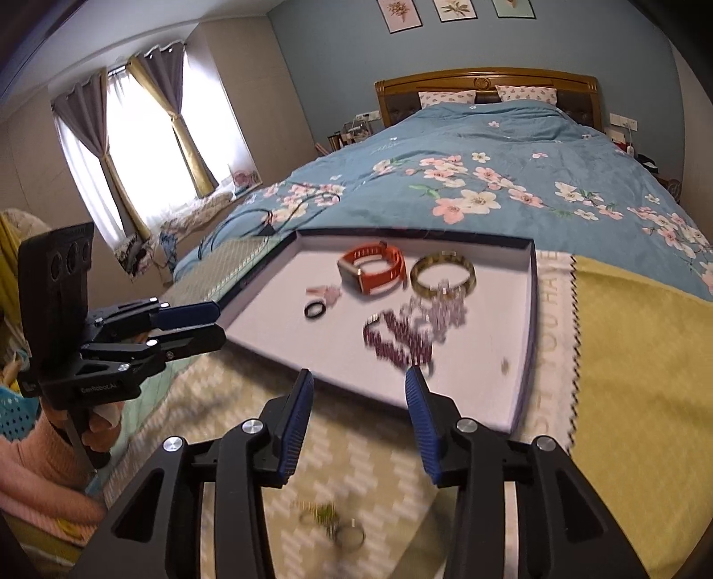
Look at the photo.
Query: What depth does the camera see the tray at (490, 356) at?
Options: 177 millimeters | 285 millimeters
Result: 177 millimeters
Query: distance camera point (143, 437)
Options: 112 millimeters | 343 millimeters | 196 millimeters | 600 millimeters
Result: 196 millimeters
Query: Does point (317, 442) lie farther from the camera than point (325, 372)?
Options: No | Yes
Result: No
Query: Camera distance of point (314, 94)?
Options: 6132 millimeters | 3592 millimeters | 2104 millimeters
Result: 2104 millimeters
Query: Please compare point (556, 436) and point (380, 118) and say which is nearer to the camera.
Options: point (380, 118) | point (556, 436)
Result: point (556, 436)
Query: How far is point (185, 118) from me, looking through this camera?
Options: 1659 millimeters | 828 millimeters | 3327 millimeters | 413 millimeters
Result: 1659 millimeters
